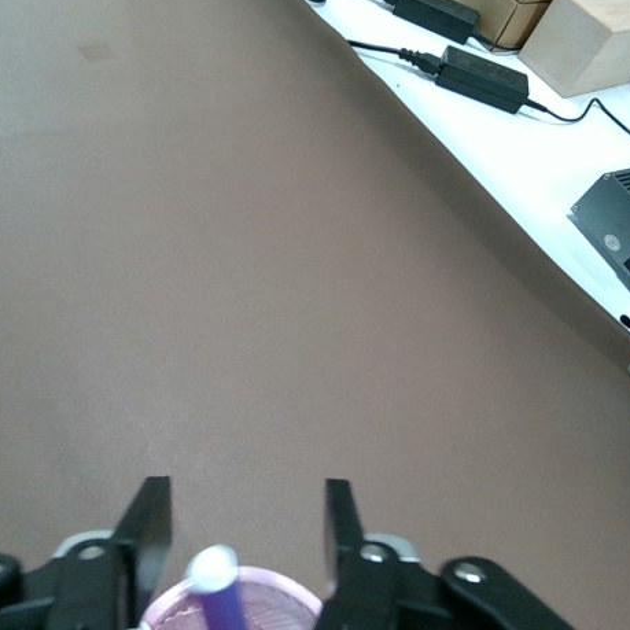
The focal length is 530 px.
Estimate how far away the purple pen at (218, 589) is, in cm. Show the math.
Physical span ≈ 1.3 cm
Endpoints: (192, 593), (238, 586)
Apparent span = √((238 − 192)² + (593 − 586)²) = 47 px
Distance = focal length × physical span ÷ apparent span = 530 × 1.3 ÷ 47 = 14.7 cm
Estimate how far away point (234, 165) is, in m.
0.432
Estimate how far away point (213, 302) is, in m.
0.357
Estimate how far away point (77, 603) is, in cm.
9.2
